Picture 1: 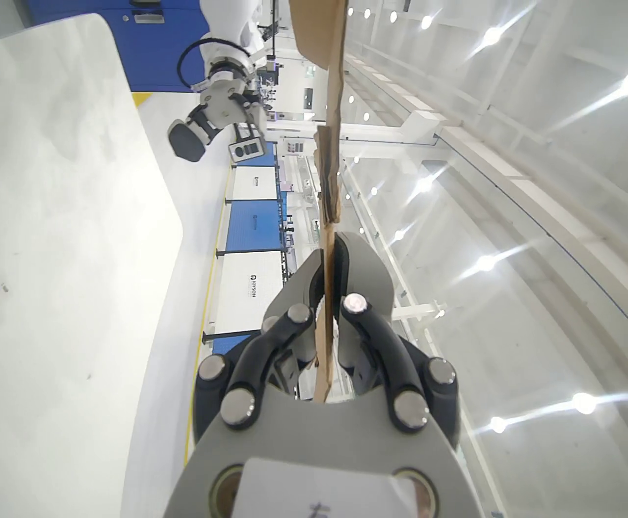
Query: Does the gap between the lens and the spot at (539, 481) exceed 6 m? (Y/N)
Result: N.
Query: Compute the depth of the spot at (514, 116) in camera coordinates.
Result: Looks like 2.99 m.
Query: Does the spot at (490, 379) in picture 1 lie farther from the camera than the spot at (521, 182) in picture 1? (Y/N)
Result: Y.
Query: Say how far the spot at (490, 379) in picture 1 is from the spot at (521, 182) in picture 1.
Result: It's about 2.64 m.
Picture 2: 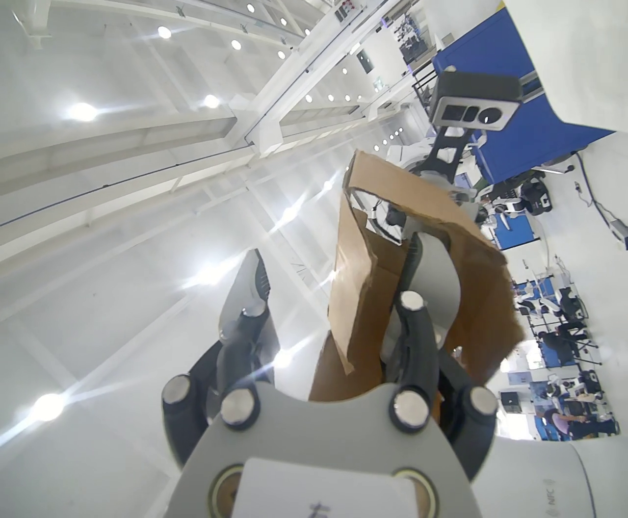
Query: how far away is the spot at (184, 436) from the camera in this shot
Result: 0.06 m or so.
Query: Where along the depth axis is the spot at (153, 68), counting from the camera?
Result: About 3.19 m from the camera.
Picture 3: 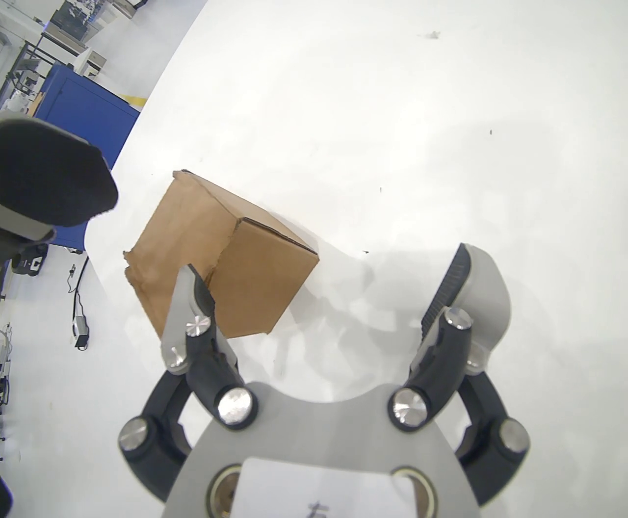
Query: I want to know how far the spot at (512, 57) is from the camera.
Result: 0.15 m.
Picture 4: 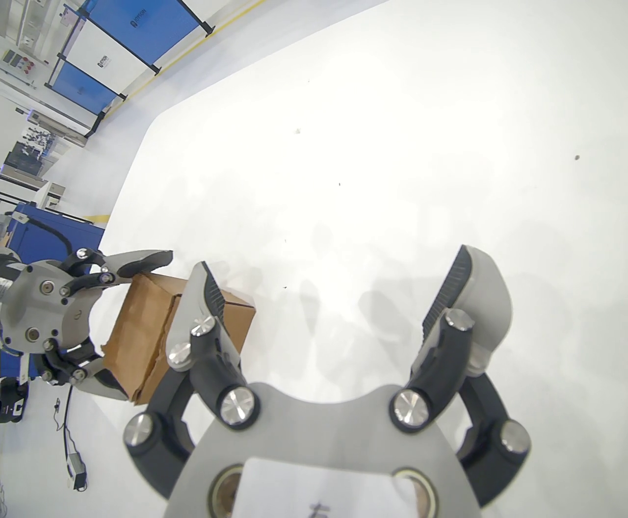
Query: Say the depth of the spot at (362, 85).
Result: Estimated at 0.25 m.
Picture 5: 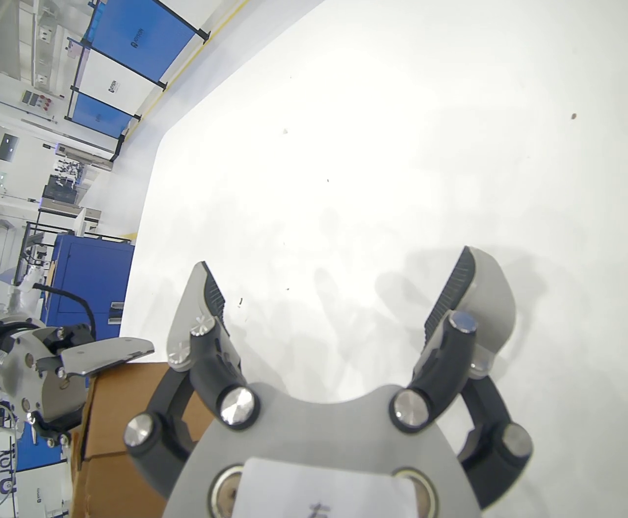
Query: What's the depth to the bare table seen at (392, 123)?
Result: That's 0.20 m.
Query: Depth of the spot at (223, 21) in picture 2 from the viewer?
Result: I'd say 4.02 m.
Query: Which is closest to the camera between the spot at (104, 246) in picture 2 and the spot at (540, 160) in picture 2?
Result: It looks like the spot at (540, 160) in picture 2 is nearer.
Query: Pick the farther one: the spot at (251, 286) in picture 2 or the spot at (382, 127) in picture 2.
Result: The spot at (382, 127) in picture 2, I'd say.
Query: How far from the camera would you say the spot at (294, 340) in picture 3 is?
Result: That's 0.18 m.
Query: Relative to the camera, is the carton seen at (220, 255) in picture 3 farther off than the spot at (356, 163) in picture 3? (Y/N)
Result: N.
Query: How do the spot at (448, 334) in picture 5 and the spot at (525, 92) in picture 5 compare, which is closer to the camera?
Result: It looks like the spot at (448, 334) in picture 5 is nearer.
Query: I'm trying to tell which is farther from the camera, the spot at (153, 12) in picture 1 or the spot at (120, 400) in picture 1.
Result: The spot at (153, 12) in picture 1, I'd say.
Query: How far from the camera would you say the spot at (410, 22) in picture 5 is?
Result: The spot at (410, 22) in picture 5 sits about 0.20 m away.
